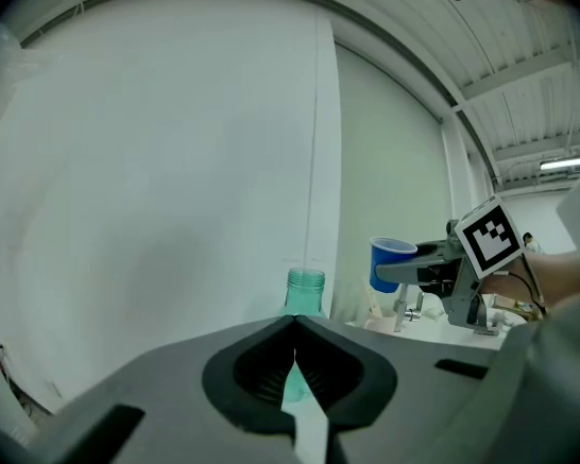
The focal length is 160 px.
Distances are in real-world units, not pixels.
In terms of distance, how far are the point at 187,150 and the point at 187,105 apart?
0.138 m

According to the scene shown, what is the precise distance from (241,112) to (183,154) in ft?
0.604

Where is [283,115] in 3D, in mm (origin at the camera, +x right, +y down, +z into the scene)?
(-20, -325, 390)

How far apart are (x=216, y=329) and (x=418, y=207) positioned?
1129 millimetres

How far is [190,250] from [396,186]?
92.8 cm

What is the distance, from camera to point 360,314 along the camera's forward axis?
43.7cm

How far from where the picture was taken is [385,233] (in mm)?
681

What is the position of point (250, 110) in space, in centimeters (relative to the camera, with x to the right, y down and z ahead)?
(-10.5, -32.0, 36.1)

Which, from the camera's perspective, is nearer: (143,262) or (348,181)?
(143,262)

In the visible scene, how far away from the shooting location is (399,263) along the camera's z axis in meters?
0.180

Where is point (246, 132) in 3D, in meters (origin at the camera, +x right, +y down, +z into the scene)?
(-0.107, -0.249, 0.357)

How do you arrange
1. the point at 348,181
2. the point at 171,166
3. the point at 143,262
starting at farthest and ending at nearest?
the point at 348,181 > the point at 171,166 > the point at 143,262

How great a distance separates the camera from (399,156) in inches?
30.54

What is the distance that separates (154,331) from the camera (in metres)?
0.264

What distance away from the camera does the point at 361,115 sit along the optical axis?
0.685 metres

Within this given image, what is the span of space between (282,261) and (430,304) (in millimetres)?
817

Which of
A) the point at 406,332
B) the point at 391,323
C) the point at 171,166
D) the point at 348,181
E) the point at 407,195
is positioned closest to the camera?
the point at 171,166

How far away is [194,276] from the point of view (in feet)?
1.006

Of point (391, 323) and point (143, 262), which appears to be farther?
point (391, 323)

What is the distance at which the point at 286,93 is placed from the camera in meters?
0.396

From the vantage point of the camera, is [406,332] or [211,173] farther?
[406,332]

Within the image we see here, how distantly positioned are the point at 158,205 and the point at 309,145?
399 mm

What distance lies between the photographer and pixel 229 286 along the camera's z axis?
32.9cm
